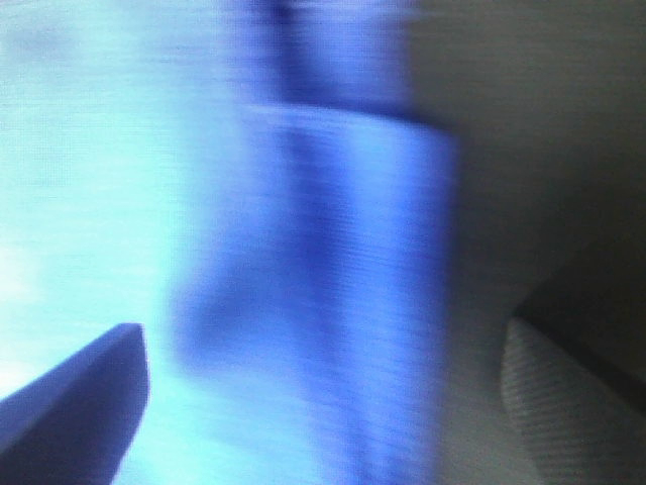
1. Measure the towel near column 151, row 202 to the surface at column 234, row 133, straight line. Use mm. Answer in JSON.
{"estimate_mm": 30}
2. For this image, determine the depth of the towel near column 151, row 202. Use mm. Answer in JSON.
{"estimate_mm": 124}
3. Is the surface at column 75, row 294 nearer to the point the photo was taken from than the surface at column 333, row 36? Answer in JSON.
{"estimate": false}
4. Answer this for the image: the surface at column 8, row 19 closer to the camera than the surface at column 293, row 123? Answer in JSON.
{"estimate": false}
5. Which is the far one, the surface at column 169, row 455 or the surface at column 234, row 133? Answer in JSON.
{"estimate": "surface at column 169, row 455"}
